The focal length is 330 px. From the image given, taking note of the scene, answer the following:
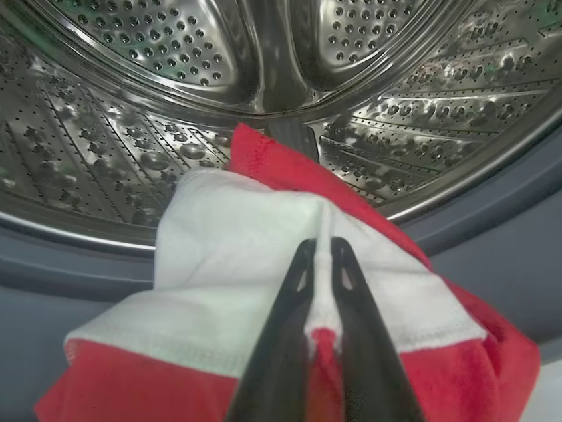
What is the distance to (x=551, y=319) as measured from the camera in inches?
4.82

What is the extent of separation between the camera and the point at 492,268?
0.501ft

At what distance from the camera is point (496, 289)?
0.480 feet

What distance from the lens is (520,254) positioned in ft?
0.478

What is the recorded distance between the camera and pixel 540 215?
0.479 ft

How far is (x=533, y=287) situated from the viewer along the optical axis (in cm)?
13.4
